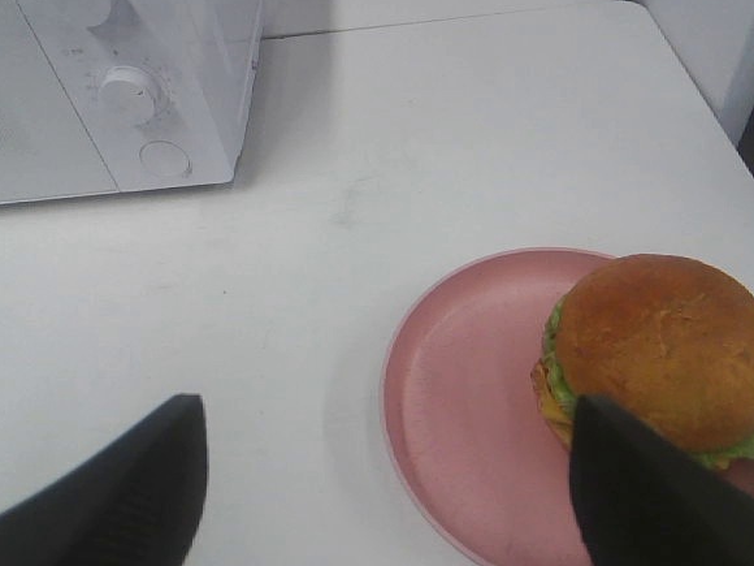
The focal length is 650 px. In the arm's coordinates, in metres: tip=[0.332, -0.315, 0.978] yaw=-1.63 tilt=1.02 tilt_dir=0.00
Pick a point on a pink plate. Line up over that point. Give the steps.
Pink plate: pixel (468, 411)
Spot straight below the gripper: below the picture
Offset right in the picture ≈ 0.029 m
Offset up in the picture ≈ 0.118 m
Picture right, in the arm's axes = (cos(yaw), sin(yaw)) = (cos(-1.63), sin(-1.63)) = (-0.059, -0.998)
Picture up, in the arm's axes = (-sin(yaw), cos(yaw)) = (0.998, -0.059)
Move = offset right × picture right + offset up × picture up = 0.029 × (-0.059, -0.998) + 0.118 × (0.998, -0.059) = (0.116, -0.036) m
New position = tip + move = (0.332, -0.315) + (0.116, -0.036) = (0.448, -0.351) m
Distance to move = √(0.116² + (-0.036)²) = 0.121 m
Lined up before the move (within 0.02 m)? 0.121 ≥ 0.02, so no
